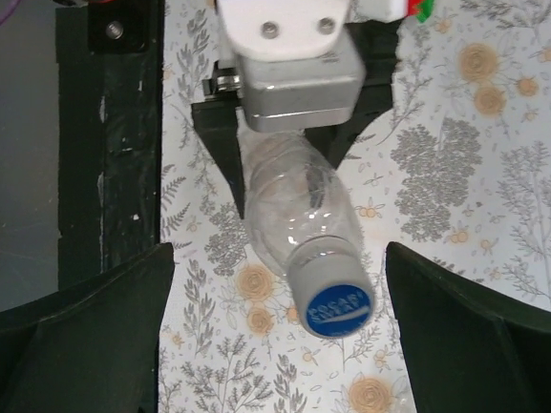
Prompt: If you stretched a string from point (417, 256) straight to point (212, 322), how long would it be in m? Reply in plain English.
Response: roughly 0.333 m

Prompt: Could you tell me how far apart point (374, 228) and point (155, 270) really are in m? Reply in plain English.
Response: Best guess: 0.301 m.

Prompt: Point (212, 322) or point (417, 256): which one is nearer the camera? Reply in plain English.
Response: That's point (417, 256).

Prompt: Camera-wise, point (155, 270) or point (374, 228), which is closer? Reply in plain English.
Response: Point (155, 270), I think.

Prompt: what is distance of point (163, 161) to the camera
In m, please. Reply in plain English.
Response: Depth: 0.420 m.

Prompt: What's the spatial distance between point (13, 356) and point (2, 69) in m? Reply in plain English.
Response: Just about 0.514 m.

Prompt: How far into the scene is point (2, 69), counting from the camera in m? Reply in plain English.
Response: Its depth is about 0.447 m.

Prompt: Can you tell if point (13, 356) is more than 0.1 m away from the camera? True or false?
Response: False

